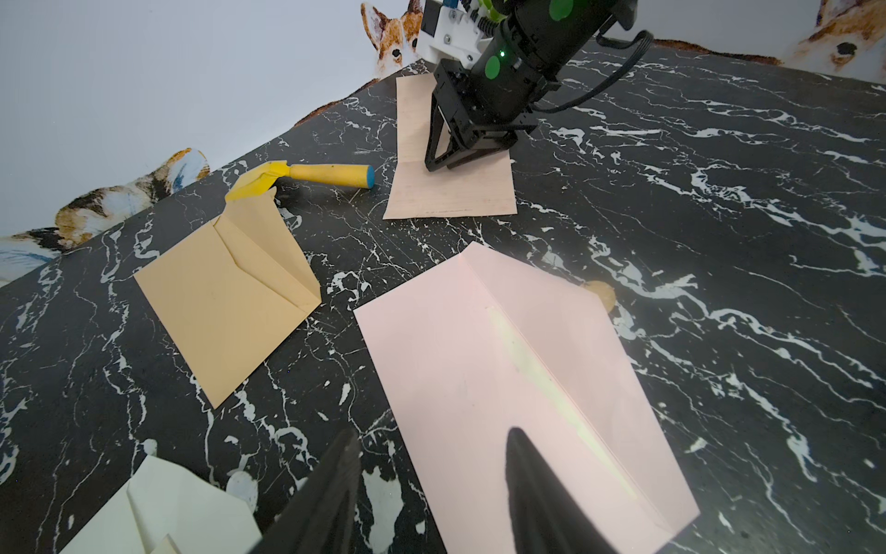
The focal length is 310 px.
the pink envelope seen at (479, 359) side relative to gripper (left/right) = right
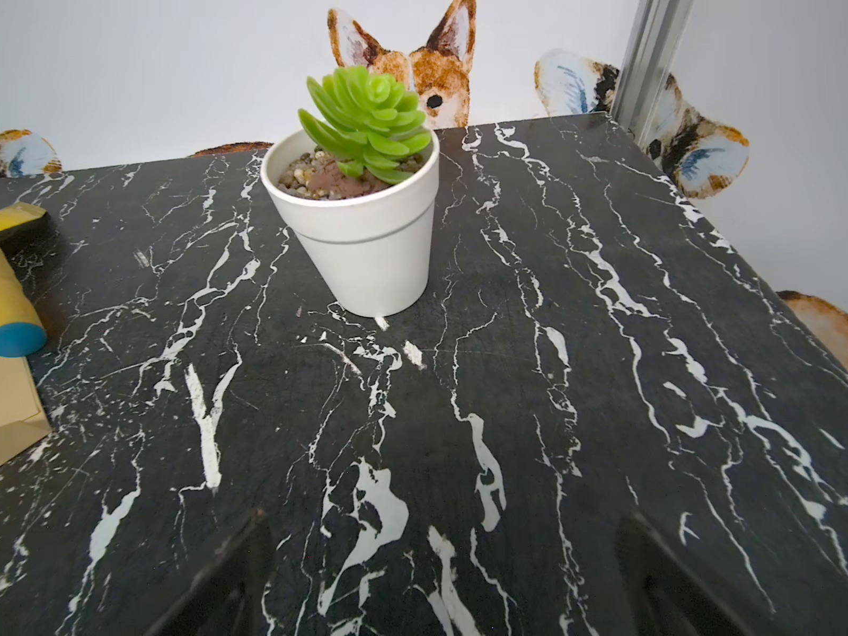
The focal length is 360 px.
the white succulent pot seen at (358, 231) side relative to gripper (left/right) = left
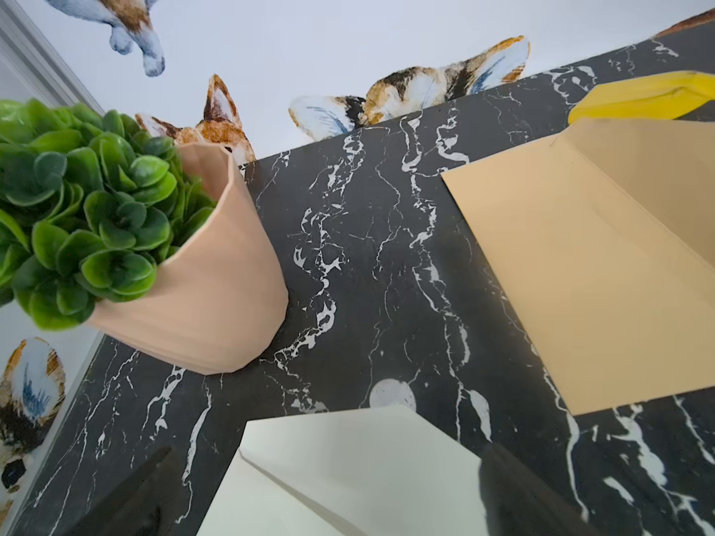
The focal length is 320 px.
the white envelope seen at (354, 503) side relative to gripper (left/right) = right
